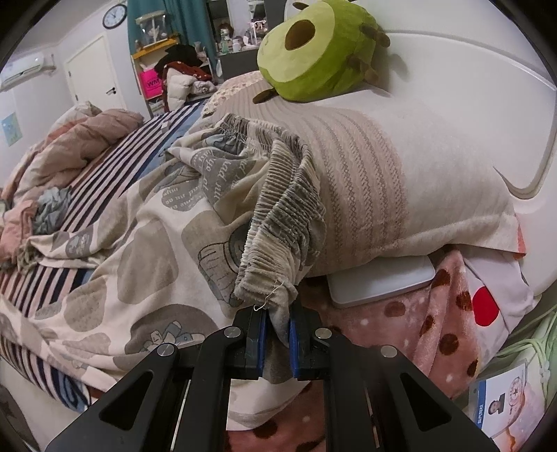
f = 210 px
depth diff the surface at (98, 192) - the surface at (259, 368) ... 40.5 centimetres
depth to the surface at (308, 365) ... 6.5 centimetres
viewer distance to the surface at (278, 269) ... 10.2 centimetres
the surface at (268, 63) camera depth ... 38.4 centimetres
